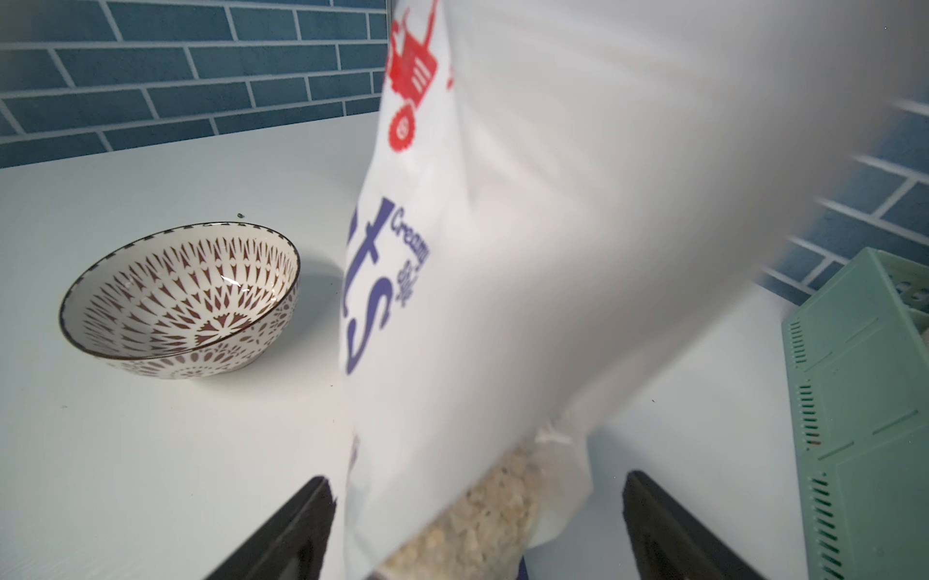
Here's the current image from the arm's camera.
Is the breakfast bowl located at [179, 309] sitting left or right of the fingertips? Use a full sentence.
Answer:
The breakfast bowl located at [179, 309] is positioned to the gripper's left.
how far forward along the approach axis is the breakfast bowl located at [179, 309] relative to the finger tips
Give it in centimeters. Use a full sentence.
Answer:
The remaining forward travel before the fingers are even with the breakfast bowl located at [179, 309] is 14.0 centimeters.
